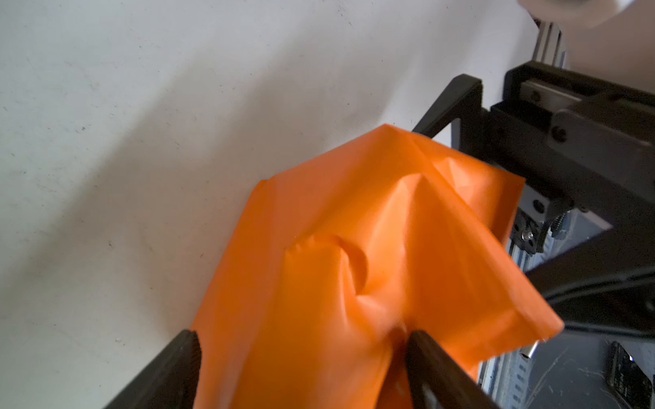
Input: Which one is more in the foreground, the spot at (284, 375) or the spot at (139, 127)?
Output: the spot at (284, 375)
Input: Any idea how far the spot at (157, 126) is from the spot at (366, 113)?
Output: 18.4 centimeters
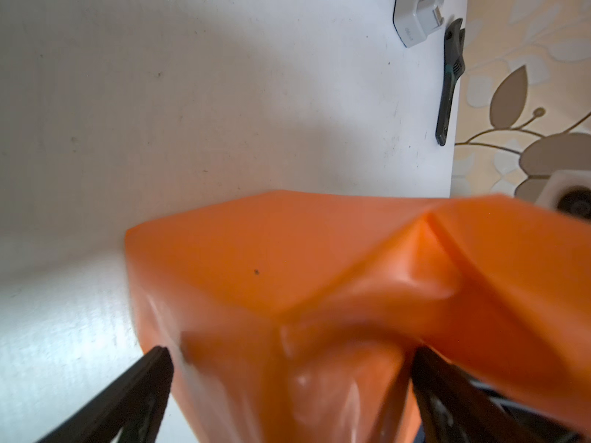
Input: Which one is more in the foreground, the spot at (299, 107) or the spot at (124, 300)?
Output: the spot at (124, 300)
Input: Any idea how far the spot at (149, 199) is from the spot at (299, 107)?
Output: 13.6 centimeters
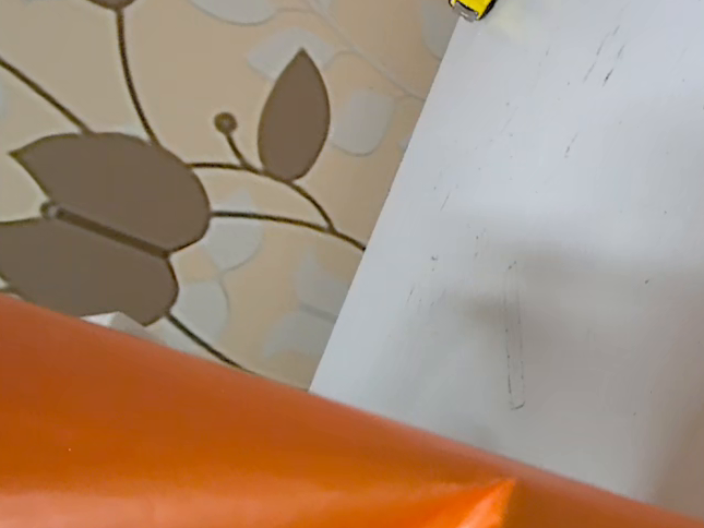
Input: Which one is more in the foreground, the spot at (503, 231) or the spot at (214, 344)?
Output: the spot at (503, 231)
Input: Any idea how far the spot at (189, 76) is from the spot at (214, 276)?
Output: 16.2 centimeters
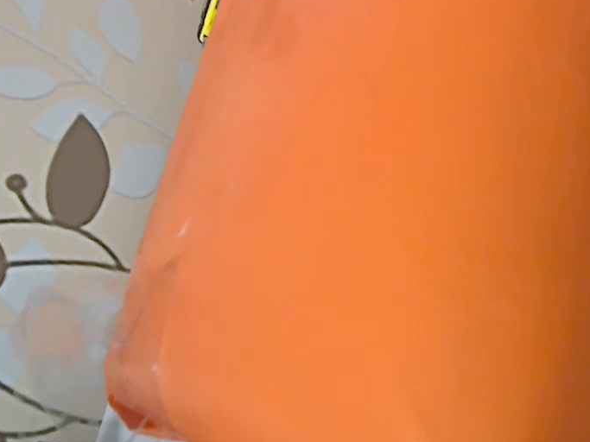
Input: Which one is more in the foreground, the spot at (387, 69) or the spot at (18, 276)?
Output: the spot at (387, 69)
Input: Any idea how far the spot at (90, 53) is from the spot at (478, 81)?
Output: 67.6 centimeters
